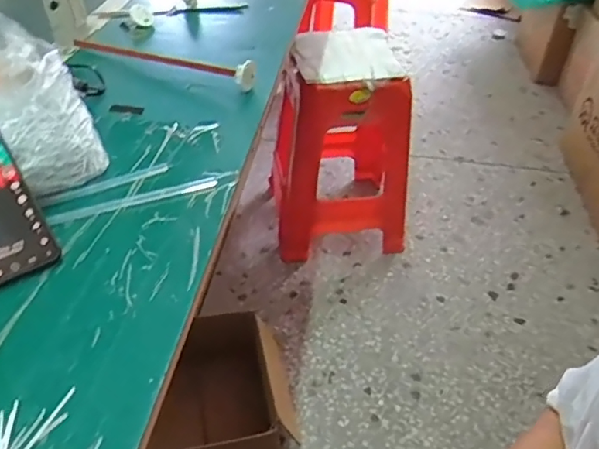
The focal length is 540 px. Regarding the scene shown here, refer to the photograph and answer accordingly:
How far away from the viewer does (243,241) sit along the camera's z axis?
1.632 meters

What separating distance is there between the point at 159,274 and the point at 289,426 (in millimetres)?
801

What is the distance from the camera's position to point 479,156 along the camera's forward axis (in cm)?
198.2

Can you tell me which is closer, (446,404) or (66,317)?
(66,317)

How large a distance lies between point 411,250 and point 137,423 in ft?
4.275

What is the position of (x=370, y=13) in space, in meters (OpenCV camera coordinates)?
(0.298, -0.887, 2.281)

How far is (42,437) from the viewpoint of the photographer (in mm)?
357

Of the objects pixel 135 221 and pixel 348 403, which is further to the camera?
pixel 348 403

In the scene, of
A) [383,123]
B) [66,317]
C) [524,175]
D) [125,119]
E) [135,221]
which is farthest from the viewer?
[524,175]

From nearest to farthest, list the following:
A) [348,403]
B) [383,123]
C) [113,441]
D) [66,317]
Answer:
[113,441], [66,317], [348,403], [383,123]

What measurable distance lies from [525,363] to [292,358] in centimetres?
55.9

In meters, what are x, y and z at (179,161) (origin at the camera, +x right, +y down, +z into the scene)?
(-0.133, -0.070, 0.601)

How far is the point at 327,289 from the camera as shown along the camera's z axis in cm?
147.6

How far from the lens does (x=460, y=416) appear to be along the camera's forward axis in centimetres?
120.5

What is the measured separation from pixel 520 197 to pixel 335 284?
2.361ft

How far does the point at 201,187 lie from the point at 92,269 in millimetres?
143

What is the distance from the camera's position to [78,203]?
1.830 ft

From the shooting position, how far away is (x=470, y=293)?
1.455 meters

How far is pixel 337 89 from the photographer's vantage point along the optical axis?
1244 millimetres

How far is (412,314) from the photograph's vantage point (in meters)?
1.421

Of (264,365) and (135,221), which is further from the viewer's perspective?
(264,365)

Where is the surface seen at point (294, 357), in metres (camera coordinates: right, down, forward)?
(-0.012, 0.319, 1.302)

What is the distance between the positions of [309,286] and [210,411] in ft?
1.440
